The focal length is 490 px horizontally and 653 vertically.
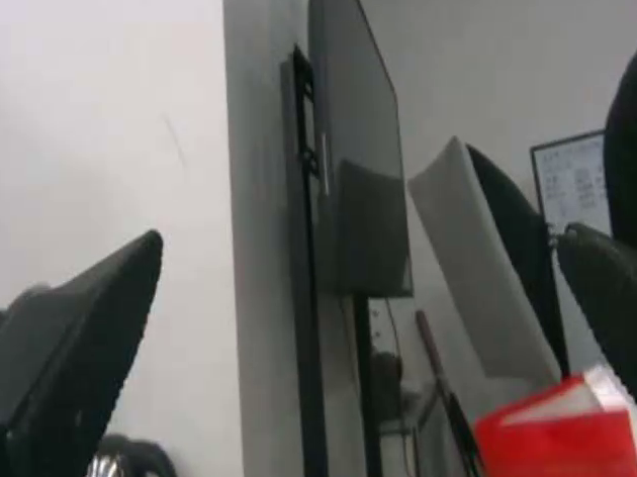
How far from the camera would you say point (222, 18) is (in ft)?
3.184

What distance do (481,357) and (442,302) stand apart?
3.584 ft

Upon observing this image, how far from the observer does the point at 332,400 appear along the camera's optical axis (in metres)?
1.262

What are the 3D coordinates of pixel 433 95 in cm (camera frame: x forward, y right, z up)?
(321.1, 76.7, 70.8)

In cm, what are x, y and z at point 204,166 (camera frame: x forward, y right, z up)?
(96.3, -22.1, 10.6)

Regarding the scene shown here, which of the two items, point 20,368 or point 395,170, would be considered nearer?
point 20,368

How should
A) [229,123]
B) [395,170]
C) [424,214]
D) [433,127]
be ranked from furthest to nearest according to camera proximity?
[433,127], [424,214], [395,170], [229,123]

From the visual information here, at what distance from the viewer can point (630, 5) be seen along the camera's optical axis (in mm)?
2771

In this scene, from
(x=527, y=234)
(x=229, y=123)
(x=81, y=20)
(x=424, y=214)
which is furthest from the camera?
(x=424, y=214)

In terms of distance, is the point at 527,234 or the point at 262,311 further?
the point at 527,234

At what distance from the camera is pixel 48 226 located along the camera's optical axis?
107.2cm

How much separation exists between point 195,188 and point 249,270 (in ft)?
0.527

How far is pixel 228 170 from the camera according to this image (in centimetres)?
94.8

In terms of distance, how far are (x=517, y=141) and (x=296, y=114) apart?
2368mm

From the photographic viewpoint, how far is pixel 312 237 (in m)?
1.066

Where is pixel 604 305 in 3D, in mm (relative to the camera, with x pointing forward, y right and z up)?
(104, 61, -11)

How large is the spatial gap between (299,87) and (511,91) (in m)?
2.392

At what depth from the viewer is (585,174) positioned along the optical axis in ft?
7.895

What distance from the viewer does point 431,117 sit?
3205 millimetres

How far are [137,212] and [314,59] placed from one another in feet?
1.460

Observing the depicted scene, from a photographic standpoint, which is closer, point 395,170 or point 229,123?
point 229,123

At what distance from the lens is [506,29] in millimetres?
3059

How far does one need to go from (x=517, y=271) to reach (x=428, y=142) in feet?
5.534
